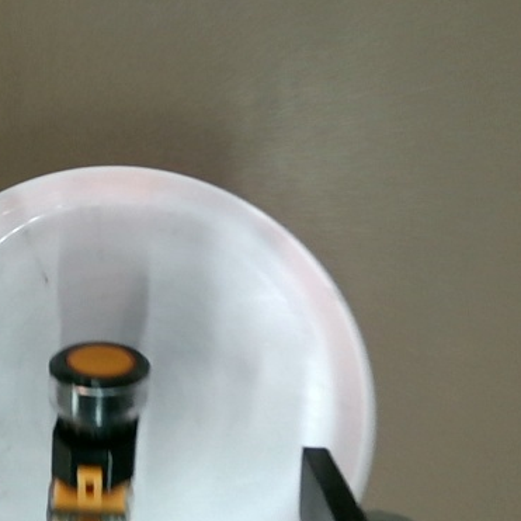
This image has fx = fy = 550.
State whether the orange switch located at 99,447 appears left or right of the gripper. Left.
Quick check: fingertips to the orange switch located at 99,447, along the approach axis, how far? About 1.1 cm along the axis.
